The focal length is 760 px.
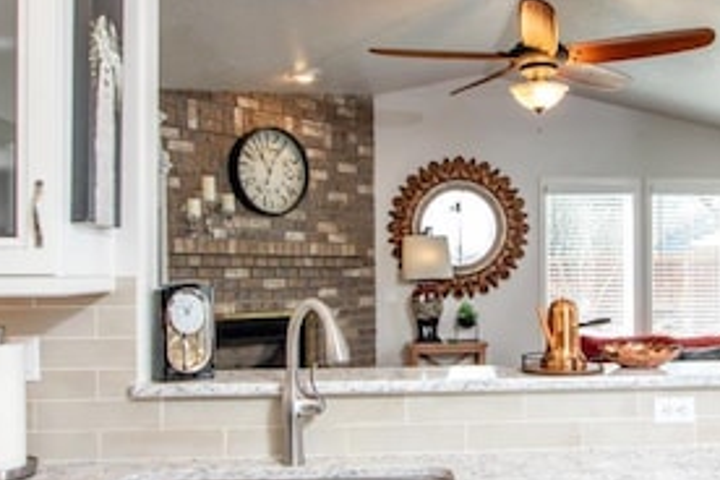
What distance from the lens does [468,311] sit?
5.76m

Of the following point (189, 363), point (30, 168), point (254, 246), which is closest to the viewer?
point (30, 168)

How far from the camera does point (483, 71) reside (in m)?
5.72

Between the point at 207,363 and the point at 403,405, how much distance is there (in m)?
0.49

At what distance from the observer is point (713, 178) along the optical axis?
6.05 meters

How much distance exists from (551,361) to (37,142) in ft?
4.10

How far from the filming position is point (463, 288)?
5993 mm

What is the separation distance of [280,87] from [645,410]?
424 cm

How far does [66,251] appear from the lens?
5.25 ft

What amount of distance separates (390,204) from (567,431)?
4.34 meters

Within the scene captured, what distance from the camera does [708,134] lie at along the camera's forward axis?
6087 mm

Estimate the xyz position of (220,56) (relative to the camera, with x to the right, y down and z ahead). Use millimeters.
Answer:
(-777, -1074, 4682)

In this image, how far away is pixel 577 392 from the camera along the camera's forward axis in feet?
5.90

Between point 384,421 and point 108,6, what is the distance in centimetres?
111

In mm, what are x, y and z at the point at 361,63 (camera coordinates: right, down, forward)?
(44, -1160, 5119)

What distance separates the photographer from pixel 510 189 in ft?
19.8

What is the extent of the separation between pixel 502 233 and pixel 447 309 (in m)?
0.76

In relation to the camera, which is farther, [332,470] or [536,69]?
[536,69]

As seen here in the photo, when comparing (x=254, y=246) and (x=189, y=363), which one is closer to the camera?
(x=189, y=363)

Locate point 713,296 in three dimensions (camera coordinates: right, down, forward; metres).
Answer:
(2.99, 0.48, 5.99)

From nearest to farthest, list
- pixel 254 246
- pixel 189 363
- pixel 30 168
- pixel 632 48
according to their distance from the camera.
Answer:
pixel 30 168
pixel 189 363
pixel 632 48
pixel 254 246

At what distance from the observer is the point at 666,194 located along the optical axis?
608 centimetres

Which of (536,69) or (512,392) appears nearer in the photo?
(512,392)
